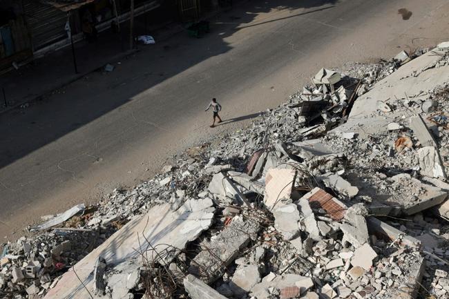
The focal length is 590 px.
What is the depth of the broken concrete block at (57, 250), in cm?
1282.0
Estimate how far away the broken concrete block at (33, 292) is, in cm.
1230.5
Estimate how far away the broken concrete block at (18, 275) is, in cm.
1232.8
